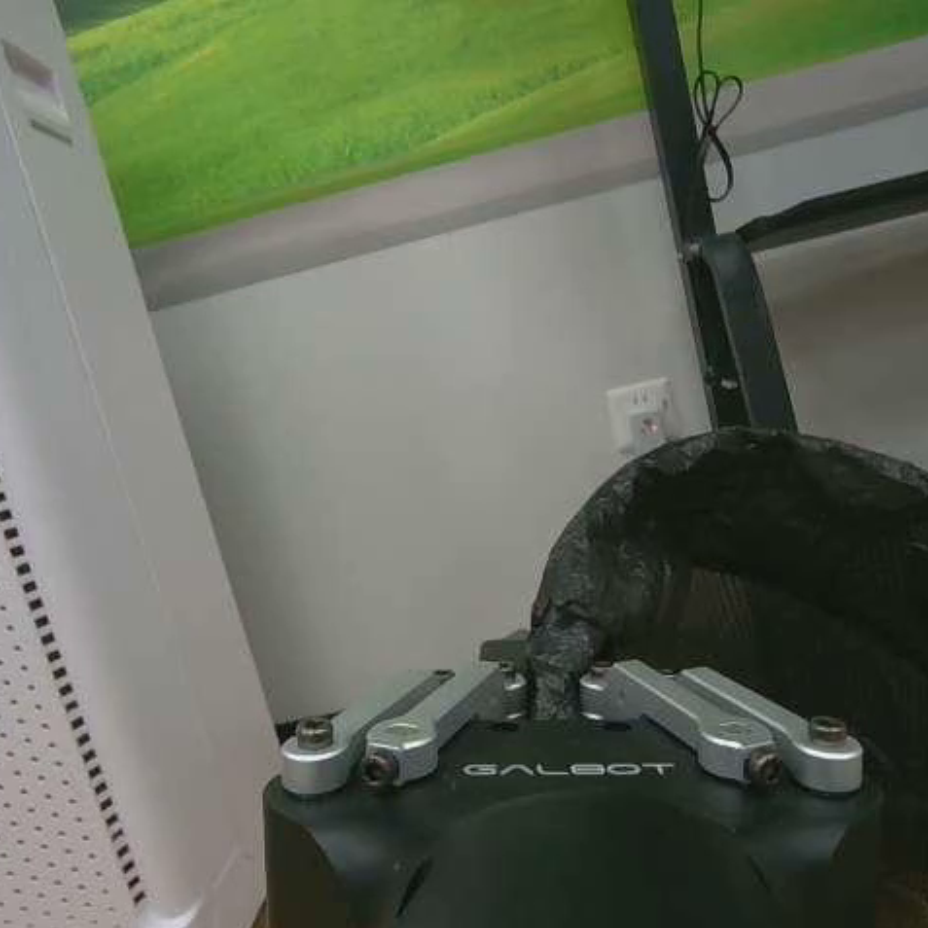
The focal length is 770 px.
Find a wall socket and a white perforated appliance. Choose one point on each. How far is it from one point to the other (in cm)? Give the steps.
Wall socket: pixel (642, 413), depth ≈ 103.4 cm
White perforated appliance: pixel (80, 748), depth ≈ 58.8 cm
Difference across the image ≈ 59.3 cm
Depth difference = 103.4 − 58.8 = 44.6 cm
Total distance = √(difference across the image² + depth difference²) = √(59.3² + 44.6²) = 74.2 cm
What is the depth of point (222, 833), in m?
0.71
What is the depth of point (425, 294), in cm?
103.8
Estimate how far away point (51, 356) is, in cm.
61.3
